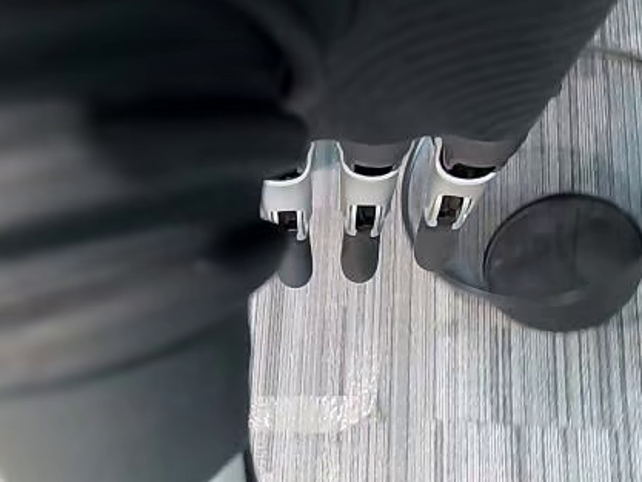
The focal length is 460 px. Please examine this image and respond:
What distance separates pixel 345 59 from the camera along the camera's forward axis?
64mm

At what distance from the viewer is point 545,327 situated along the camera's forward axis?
1.753 feet

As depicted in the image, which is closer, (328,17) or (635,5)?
(328,17)

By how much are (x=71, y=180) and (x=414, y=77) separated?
0.05 m

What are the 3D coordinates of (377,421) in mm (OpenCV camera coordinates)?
(78, 248, 614)

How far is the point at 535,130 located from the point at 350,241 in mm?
544

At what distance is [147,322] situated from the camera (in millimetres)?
52

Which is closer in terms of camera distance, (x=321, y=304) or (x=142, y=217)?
(x=142, y=217)

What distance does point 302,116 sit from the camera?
64 mm

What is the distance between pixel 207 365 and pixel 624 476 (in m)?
0.58

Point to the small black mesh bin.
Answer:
[567,244]

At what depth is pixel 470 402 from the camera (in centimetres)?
56.2

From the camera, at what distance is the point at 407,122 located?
8.0 cm

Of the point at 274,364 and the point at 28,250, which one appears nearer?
the point at 28,250

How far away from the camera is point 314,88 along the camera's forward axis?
0.210 ft

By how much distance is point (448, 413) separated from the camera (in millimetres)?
571

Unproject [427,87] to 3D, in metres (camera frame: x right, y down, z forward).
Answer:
(0.016, -0.023, 0.072)

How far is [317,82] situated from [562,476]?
23.08 inches
